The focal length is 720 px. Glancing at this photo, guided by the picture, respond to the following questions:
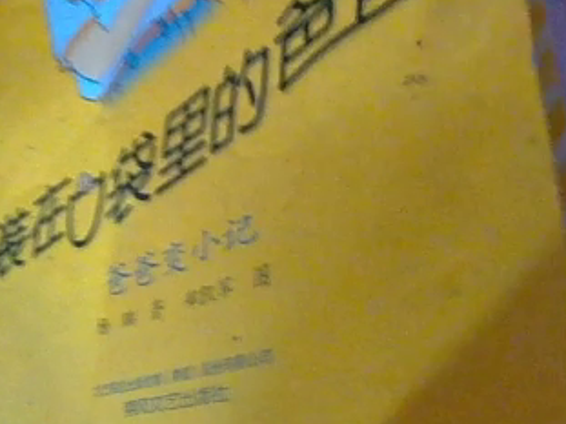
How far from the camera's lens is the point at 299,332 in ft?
0.343

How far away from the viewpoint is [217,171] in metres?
0.121

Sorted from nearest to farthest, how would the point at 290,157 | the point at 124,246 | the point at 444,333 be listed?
the point at 444,333, the point at 290,157, the point at 124,246

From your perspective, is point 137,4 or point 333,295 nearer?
point 333,295

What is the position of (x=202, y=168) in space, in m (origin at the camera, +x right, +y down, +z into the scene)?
(-0.014, -0.007, 0.123)

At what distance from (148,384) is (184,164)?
0.128 ft

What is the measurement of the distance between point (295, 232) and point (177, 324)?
0.028m

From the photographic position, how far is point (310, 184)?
10.9 centimetres

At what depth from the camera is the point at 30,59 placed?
163 millimetres

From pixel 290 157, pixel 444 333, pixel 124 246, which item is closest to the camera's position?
pixel 444 333

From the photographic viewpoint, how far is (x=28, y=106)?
0.160 meters

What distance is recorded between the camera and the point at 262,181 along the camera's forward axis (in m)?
0.114

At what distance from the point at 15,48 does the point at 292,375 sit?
0.111 metres

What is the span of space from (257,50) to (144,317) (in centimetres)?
5.0

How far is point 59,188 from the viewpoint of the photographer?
5.80 inches

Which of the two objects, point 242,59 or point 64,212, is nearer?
point 242,59

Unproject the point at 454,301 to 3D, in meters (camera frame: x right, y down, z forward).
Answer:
(0.021, 0.011, 0.092)

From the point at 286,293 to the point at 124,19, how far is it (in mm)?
72

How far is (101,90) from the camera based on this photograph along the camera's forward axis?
14.5 centimetres

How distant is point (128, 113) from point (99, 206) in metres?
0.019

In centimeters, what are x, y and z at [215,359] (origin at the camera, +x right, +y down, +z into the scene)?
(-1.1, 2.4, 11.3)

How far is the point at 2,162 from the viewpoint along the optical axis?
0.161 meters
